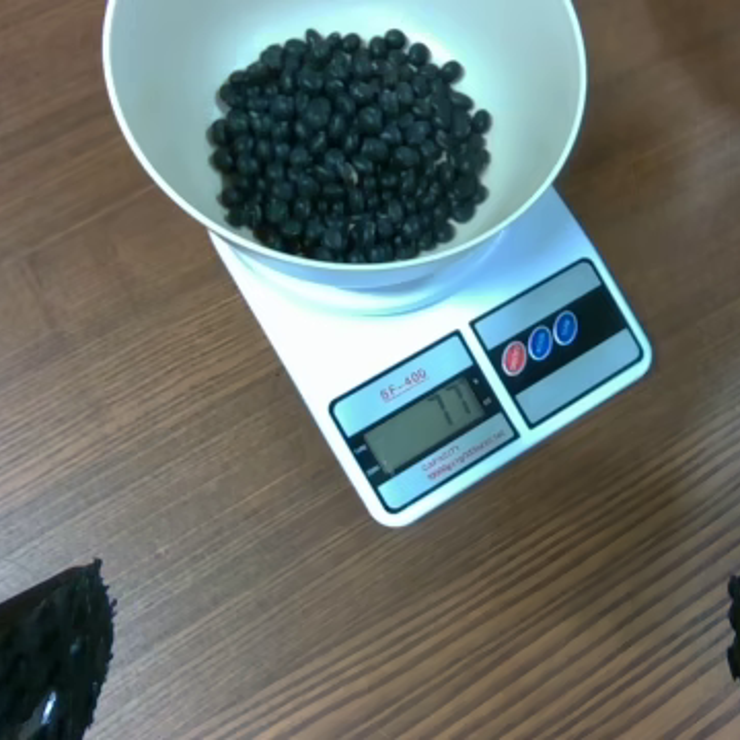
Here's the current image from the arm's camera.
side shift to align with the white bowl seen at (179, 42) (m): left 0.099
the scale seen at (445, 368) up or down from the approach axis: down
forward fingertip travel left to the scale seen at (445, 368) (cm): 19.5
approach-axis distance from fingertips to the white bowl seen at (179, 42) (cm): 21.7
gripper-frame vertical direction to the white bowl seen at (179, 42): up
